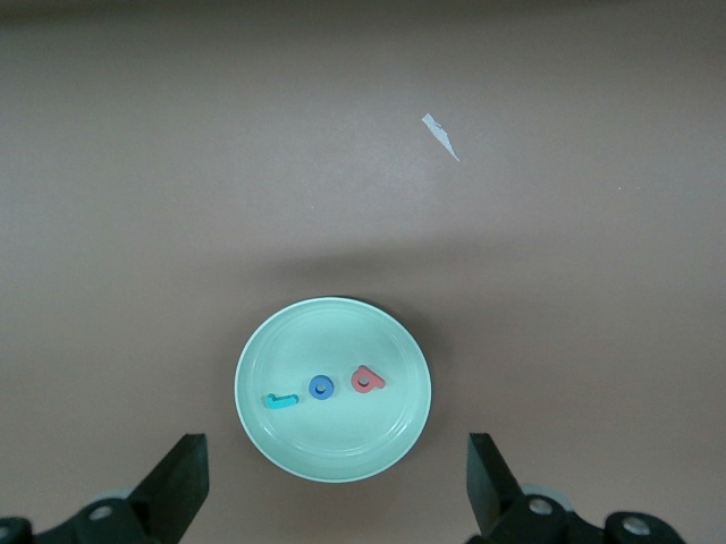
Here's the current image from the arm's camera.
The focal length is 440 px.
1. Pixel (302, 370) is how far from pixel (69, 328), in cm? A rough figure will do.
25 centimetres
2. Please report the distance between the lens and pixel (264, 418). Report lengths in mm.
466 millimetres
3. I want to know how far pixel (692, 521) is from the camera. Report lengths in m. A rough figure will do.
0.49 metres
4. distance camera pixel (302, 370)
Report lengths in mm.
463 millimetres
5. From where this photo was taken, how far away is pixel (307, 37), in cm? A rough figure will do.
42 centimetres
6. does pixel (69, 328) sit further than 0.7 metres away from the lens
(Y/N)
N
